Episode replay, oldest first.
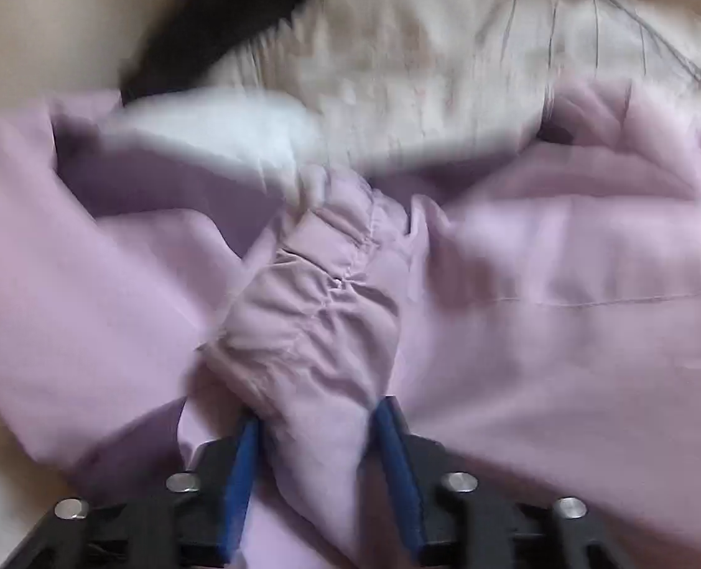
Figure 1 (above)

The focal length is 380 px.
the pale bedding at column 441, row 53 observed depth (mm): 332
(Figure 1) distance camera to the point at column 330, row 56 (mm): 360
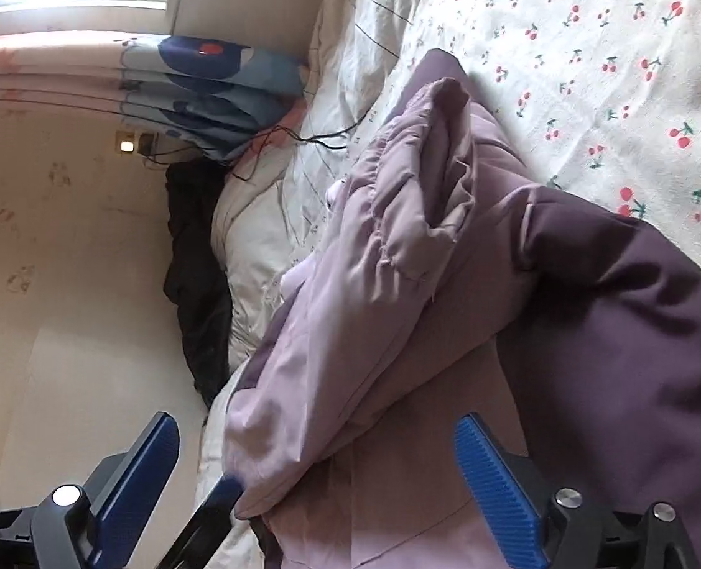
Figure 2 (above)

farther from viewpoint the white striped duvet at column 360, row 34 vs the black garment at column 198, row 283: black garment
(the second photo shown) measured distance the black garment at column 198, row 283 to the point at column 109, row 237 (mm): 545
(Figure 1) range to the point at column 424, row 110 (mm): 292
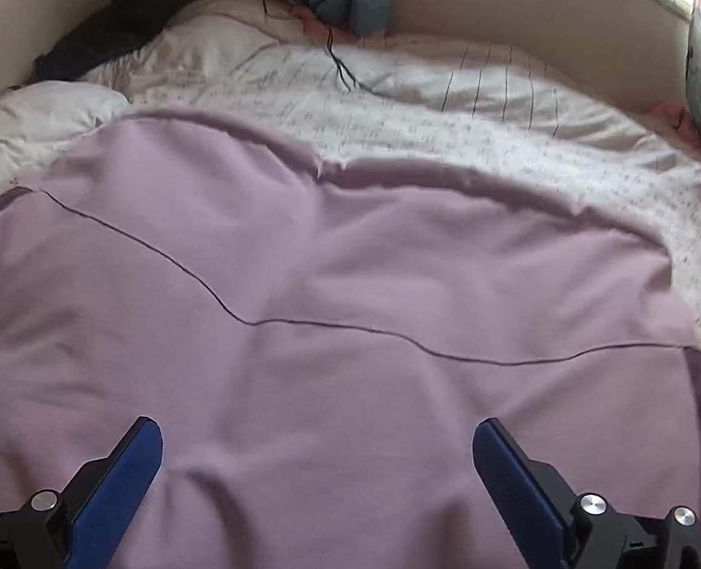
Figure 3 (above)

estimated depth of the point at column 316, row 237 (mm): 207
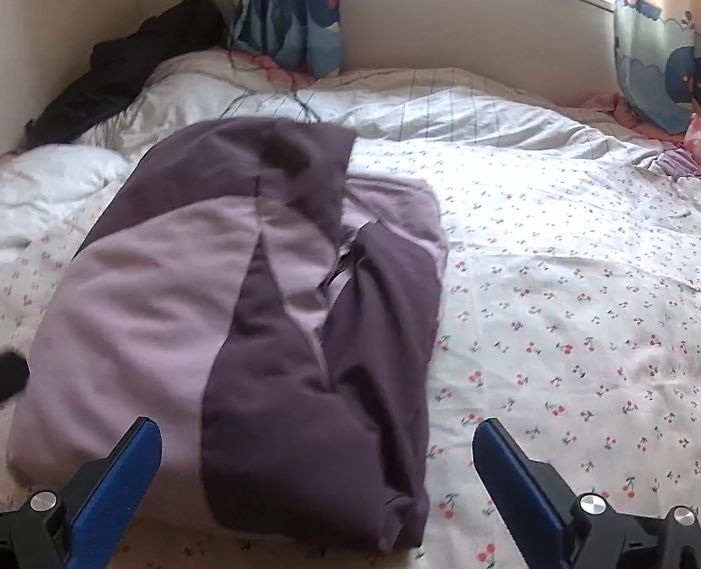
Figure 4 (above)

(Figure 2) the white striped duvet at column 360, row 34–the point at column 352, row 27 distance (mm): 79
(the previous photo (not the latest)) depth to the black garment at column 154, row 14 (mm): 600
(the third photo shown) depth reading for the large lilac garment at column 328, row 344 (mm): 159
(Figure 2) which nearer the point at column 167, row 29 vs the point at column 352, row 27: point at column 352, row 27
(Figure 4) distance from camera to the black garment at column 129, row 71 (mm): 712
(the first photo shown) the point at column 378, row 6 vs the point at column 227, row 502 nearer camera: point at column 227, row 502
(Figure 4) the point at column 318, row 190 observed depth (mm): 247
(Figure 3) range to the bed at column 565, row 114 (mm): 615
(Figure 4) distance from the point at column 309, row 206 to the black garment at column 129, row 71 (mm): 839
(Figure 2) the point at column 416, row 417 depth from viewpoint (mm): 193
